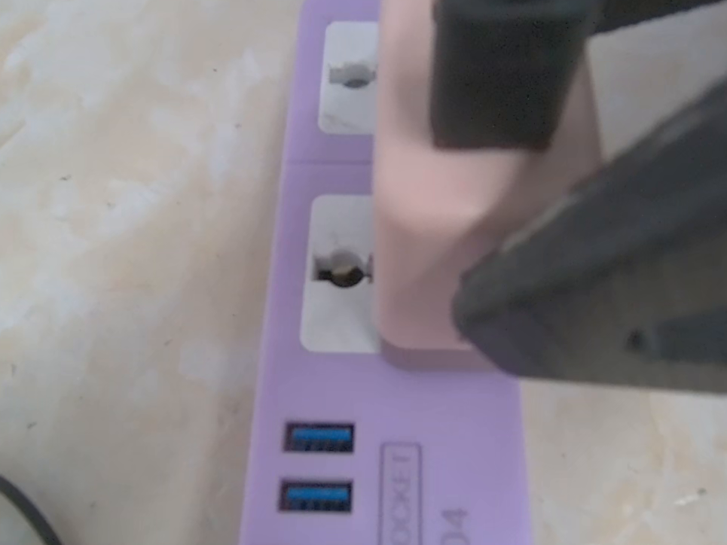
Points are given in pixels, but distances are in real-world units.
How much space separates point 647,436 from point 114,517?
4.65 inches

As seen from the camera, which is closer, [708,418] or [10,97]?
[708,418]

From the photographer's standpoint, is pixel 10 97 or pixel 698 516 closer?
pixel 698 516

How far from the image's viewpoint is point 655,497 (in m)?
0.106

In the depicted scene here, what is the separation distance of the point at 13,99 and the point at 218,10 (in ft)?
0.231

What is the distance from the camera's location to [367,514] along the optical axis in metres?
0.078

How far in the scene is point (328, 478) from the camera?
3.16 inches

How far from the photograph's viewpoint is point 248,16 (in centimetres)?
17.4

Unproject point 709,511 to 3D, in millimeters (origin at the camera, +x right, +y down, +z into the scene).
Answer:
(72, 47, 104)

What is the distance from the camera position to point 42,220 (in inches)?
5.51

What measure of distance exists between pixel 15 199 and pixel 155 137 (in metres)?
0.042

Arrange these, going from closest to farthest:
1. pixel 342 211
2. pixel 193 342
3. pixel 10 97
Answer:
pixel 342 211 → pixel 193 342 → pixel 10 97

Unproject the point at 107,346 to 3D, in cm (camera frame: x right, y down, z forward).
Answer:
(-6.4, 1.8, 12.4)

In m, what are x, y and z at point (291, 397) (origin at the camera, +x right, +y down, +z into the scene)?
(-0.012, 0.021, 0.086)

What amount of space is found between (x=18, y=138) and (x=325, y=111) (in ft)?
0.340

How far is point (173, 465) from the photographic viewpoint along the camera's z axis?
111 millimetres

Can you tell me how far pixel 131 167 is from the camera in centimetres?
14.7

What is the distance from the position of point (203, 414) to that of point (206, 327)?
0.021 metres

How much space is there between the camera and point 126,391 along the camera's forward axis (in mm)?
118

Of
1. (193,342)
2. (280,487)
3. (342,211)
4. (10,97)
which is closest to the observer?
(280,487)

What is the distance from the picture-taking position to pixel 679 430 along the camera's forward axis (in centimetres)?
11.2

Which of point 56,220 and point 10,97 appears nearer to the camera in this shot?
point 56,220

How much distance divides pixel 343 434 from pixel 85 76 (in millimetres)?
144
